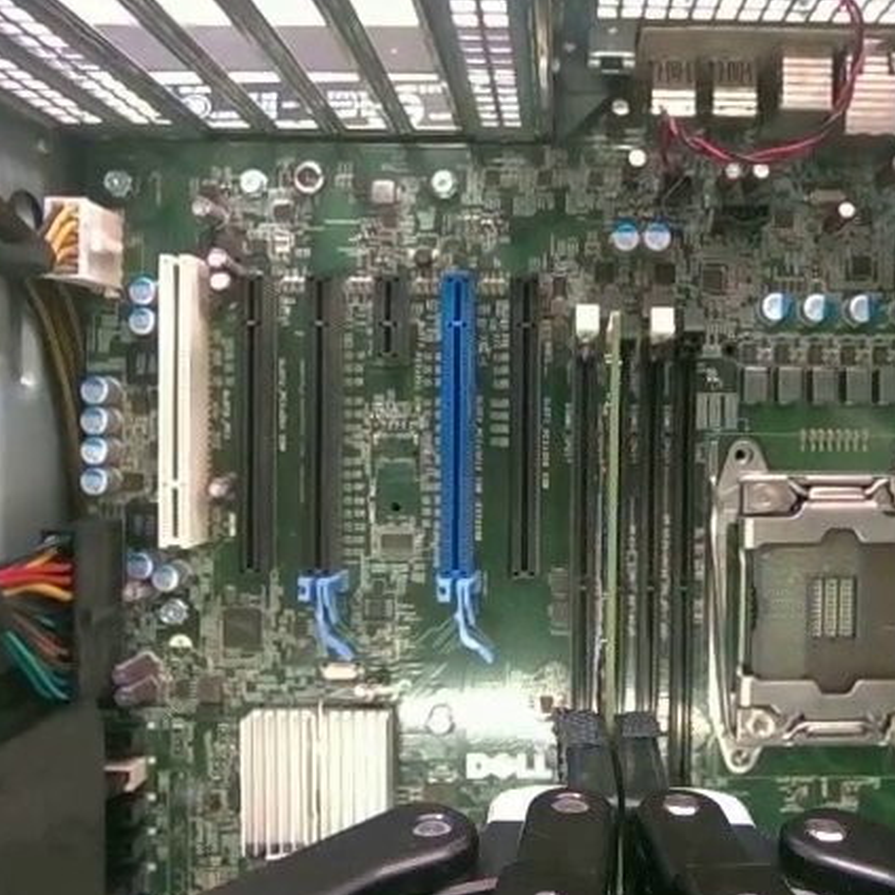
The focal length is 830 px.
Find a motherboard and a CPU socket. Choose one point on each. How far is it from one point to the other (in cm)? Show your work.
Motherboard: pixel (494, 440), depth ~ 25.6 cm
CPU socket: pixel (836, 649), depth ~ 25.6 cm
Gap in the image plane ~ 12.4 cm
Depth gap = 25.6 - 25.6 = 0.0 cm
Straight-line distance = sqrt(gap in the image plane**2 + depth gap**2) = sqrt(12.4**2 + 0.0**2) = 12.4 cm
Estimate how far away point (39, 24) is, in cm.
18.0
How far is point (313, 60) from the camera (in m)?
0.200
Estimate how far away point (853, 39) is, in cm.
22.3
